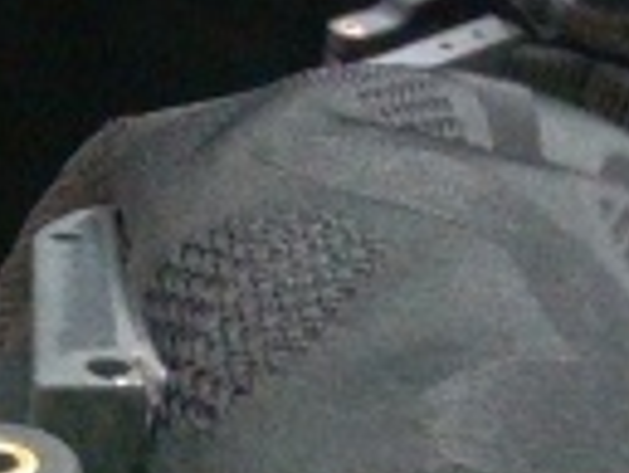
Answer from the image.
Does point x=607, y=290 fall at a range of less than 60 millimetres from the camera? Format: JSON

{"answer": false}

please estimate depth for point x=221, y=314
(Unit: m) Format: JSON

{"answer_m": 0.087}

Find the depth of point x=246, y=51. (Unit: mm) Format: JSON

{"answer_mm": 1108}

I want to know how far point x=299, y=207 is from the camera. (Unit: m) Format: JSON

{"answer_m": 0.093}

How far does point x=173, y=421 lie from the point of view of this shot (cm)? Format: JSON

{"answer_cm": 8.3}

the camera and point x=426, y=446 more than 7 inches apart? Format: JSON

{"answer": false}

